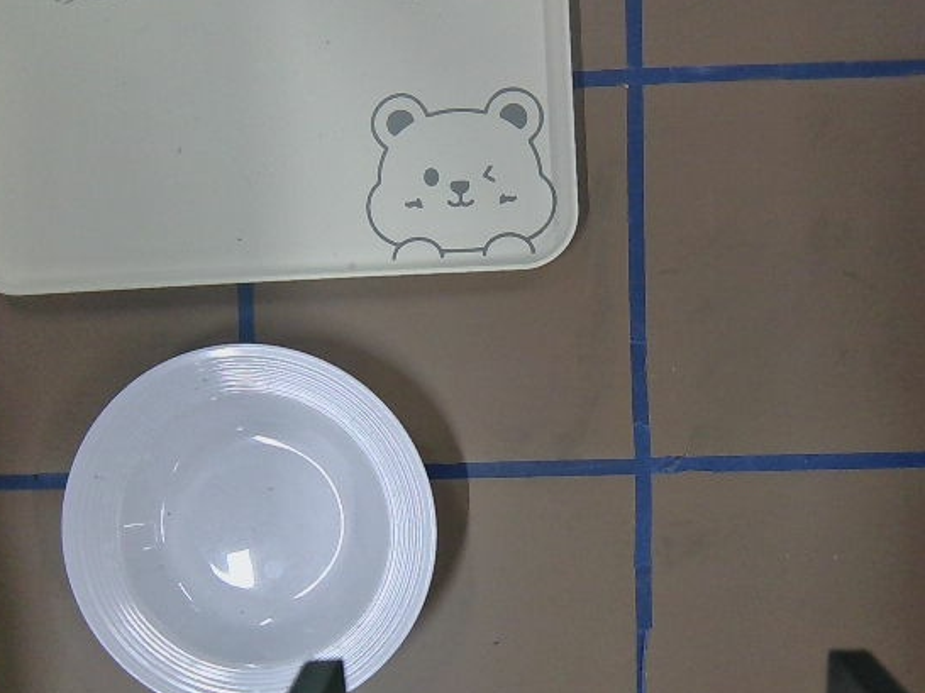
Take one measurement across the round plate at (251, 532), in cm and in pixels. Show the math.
Real size ≈ 22.3 cm
Edges: (74, 588), (423, 467)
Size in pixels = √((423 - 74)² + (588 - 467)²) = 369 px
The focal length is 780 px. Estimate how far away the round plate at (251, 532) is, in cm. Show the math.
Distance = focal length × real size / size in pixels = 780 × 22.3 / 369 = 47.1 cm
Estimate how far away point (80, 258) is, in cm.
48.4
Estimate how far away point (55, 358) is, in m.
0.490
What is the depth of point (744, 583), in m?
0.482
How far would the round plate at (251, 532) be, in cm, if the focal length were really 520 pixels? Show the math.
Distance = focal length × real size / size in pixels = 520 × 22.3 / 369 = 31.4 cm
